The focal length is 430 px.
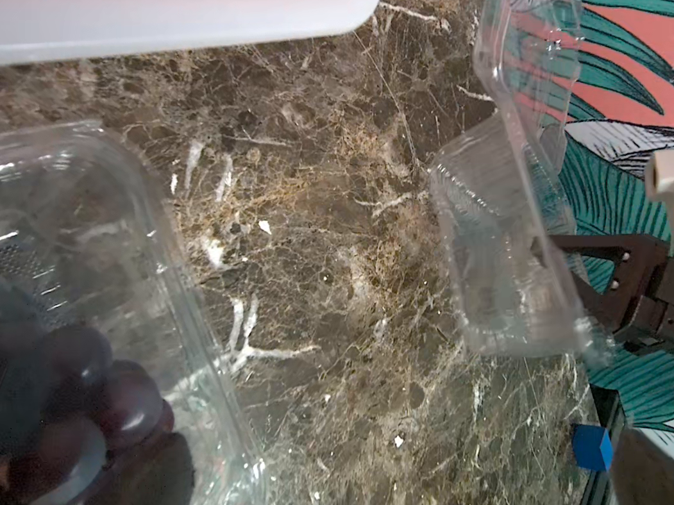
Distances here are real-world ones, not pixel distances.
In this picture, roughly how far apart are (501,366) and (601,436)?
0.179 metres

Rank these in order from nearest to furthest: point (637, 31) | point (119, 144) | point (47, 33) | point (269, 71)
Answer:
point (47, 33) < point (119, 144) < point (269, 71) < point (637, 31)

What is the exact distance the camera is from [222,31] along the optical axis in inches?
4.37

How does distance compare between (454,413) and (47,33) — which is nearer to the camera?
(47,33)

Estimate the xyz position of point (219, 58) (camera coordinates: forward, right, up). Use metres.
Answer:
(0.229, -0.060, 0.096)

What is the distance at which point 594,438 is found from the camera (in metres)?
0.452

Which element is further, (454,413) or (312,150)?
(454,413)

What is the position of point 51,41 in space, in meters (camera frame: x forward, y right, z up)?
(0.088, -0.053, 0.038)

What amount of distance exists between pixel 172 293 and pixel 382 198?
0.150 m

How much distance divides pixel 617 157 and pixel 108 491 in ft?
1.841

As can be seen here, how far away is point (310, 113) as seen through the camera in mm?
266

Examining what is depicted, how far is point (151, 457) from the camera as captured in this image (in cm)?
9.4

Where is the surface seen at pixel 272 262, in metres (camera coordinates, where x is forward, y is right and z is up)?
(0.239, -0.032, -0.004)

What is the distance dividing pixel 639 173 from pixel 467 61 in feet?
0.833

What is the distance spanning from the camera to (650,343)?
245 millimetres

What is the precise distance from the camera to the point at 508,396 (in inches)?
15.14

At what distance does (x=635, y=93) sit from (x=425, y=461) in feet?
1.422

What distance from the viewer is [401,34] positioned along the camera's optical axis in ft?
1.100

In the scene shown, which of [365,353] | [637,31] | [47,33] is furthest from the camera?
[637,31]

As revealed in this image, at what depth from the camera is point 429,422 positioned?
31.0 cm

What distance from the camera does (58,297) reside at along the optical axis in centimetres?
17.9

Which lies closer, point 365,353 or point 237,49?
point 237,49

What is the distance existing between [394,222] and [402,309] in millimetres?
58
